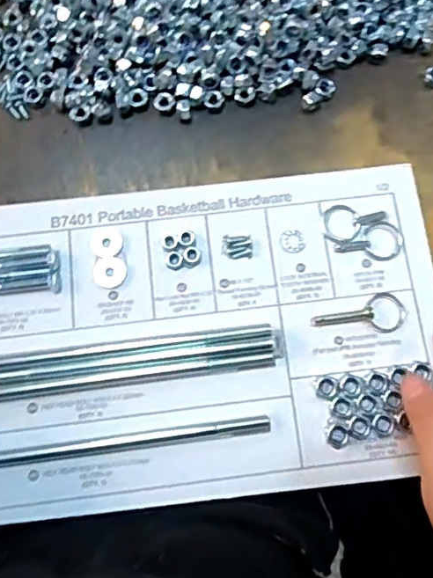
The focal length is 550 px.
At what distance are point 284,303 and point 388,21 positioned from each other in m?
0.254

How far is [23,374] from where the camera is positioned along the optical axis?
41.0 centimetres

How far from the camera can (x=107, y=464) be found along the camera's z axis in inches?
16.05

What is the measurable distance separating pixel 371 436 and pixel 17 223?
11.95 inches

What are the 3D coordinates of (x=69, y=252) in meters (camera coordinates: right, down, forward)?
(-0.112, -0.029, 0.428)

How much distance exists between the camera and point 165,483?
1.331ft

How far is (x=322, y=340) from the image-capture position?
0.417 meters

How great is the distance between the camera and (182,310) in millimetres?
422

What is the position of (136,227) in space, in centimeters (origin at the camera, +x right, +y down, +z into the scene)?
(-6.1, -4.8, 42.6)

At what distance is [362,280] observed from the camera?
0.421 metres

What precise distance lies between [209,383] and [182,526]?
91 millimetres

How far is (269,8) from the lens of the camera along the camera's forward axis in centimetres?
42.2

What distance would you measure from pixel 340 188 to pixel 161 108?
159 mm

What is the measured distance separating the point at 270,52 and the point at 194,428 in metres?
0.296

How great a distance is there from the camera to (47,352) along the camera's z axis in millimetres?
418

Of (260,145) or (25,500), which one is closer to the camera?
(25,500)

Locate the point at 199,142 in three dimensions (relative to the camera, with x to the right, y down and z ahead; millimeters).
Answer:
(-14, -119, 442)

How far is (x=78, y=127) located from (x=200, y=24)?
13.0 cm

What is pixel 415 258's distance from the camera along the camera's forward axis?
1.384 ft
